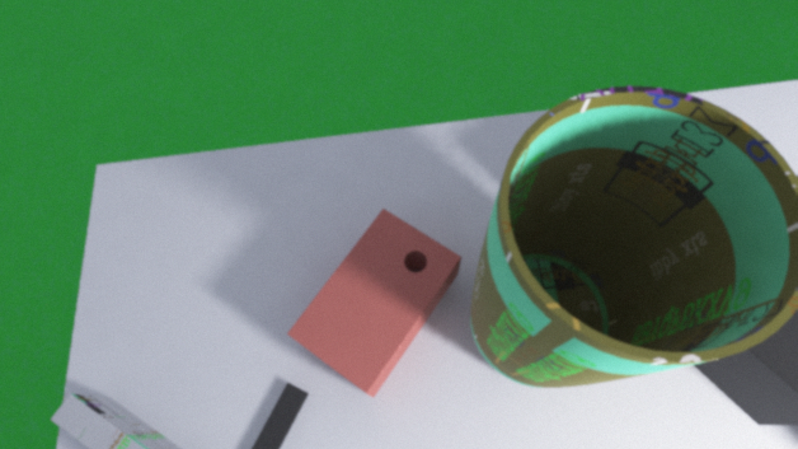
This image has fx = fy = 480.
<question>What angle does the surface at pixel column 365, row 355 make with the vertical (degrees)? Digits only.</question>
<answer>90</answer>
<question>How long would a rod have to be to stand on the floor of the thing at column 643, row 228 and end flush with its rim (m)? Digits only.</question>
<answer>0.198</answer>
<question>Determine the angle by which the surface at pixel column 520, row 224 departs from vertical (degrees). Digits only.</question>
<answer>2</answer>
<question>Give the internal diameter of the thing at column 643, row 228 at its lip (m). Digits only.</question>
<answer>0.107</answer>
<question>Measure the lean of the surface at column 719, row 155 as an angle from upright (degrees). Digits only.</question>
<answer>0</answer>
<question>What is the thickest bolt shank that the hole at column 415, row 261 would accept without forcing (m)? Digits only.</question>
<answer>0.017</answer>
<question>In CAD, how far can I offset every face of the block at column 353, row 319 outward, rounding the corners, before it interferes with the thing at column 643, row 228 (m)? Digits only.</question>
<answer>0.016</answer>
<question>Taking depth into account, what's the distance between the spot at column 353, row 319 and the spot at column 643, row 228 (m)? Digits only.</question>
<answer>0.193</answer>
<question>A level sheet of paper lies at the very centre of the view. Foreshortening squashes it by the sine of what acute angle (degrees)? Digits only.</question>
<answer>67</answer>
